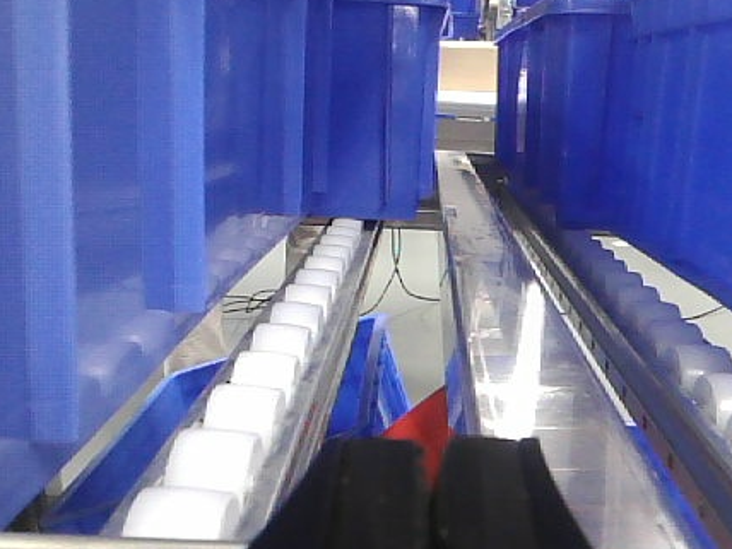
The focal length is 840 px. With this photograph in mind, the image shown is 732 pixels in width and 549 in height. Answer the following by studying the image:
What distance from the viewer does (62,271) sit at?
216mm

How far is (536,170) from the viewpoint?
67.0cm

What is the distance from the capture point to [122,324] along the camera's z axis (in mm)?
290

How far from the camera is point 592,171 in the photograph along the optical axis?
0.600 meters

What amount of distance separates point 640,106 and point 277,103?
233 mm

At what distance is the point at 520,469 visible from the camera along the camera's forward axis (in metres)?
0.094

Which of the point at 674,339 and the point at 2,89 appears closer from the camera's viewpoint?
the point at 2,89

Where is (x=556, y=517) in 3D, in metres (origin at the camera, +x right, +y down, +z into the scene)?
(0.020, 0.025, 0.087)

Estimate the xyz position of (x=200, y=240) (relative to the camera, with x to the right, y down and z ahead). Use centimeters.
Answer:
(-5.7, -1.2, 29.5)

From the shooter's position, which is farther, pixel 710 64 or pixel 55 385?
pixel 710 64

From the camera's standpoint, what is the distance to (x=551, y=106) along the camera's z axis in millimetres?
635

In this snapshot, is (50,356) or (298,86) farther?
(298,86)

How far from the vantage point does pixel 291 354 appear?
1.170ft

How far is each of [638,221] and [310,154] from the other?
0.230 m

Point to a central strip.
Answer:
[529, 375]

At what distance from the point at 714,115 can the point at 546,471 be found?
1.225 feet

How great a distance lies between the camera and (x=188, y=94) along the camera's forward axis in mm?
282

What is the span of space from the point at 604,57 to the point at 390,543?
0.578 m
